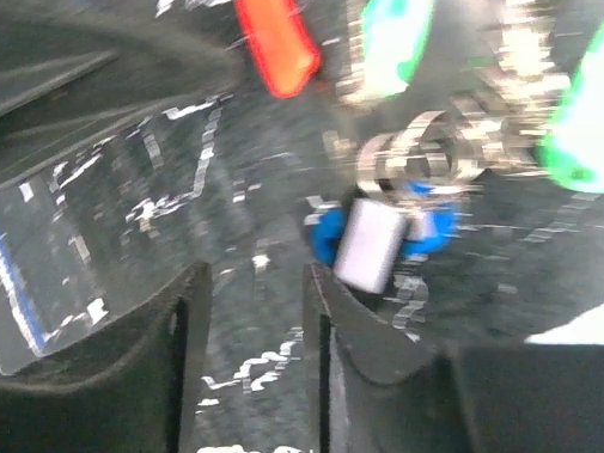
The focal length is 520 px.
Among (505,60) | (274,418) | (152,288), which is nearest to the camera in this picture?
(505,60)

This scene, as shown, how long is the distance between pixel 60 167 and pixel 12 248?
72mm

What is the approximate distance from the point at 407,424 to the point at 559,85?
112mm

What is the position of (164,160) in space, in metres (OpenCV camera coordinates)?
(-0.056, -0.027, 0.209)

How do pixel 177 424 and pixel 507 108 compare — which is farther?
pixel 507 108

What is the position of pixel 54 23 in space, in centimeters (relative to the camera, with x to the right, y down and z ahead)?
(-5.0, -4.1, 10.2)

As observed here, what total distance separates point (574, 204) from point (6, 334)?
0.307 meters

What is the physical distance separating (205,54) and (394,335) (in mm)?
82

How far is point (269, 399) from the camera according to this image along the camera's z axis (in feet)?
0.667

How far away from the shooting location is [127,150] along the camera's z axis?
0.220 metres

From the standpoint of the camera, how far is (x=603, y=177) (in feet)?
0.431

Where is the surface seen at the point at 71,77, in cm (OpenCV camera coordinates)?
(-5.3, -3.4, 11.5)

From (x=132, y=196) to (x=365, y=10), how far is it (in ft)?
0.418

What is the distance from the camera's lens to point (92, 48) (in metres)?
0.113

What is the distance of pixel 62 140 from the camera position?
13.1 centimetres

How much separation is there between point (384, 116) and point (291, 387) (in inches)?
4.16

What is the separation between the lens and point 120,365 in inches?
2.97

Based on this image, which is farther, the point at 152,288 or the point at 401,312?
the point at 152,288

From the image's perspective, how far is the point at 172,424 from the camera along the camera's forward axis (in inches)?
4.32

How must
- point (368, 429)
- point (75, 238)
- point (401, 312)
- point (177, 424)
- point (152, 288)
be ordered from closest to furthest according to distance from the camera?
point (368, 429) < point (177, 424) < point (401, 312) < point (152, 288) < point (75, 238)

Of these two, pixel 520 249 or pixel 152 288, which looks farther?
pixel 152 288

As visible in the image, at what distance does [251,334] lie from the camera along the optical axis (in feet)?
0.662

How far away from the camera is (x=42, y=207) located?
263 mm
